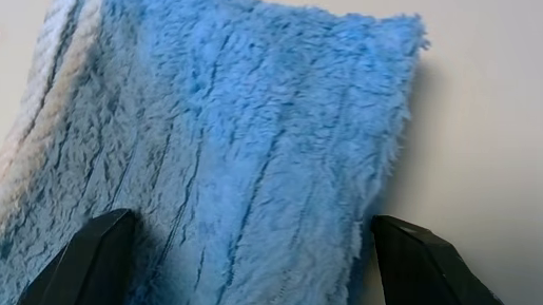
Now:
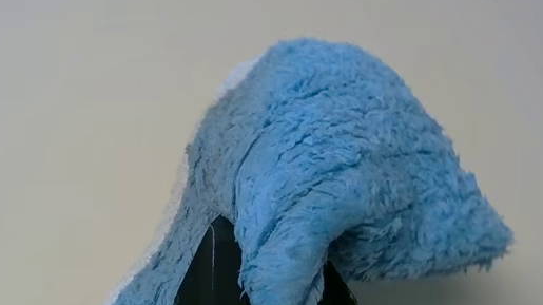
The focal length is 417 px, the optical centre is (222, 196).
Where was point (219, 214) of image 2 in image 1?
moved
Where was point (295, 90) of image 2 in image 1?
moved
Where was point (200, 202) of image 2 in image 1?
moved
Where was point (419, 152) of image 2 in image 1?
moved
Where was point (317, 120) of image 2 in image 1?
moved
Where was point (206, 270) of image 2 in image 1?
on the gripper
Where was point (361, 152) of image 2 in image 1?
moved
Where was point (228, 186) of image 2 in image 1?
moved
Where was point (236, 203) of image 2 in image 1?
moved
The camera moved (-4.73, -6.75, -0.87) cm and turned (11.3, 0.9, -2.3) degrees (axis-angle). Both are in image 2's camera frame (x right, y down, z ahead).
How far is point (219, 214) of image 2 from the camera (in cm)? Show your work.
Same point in image 1: it moved, so can't triangulate
Depth ~ 11.1 cm
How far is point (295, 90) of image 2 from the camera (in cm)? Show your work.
Same point in image 1: it moved, so can't triangulate
Depth ~ 10.1 cm
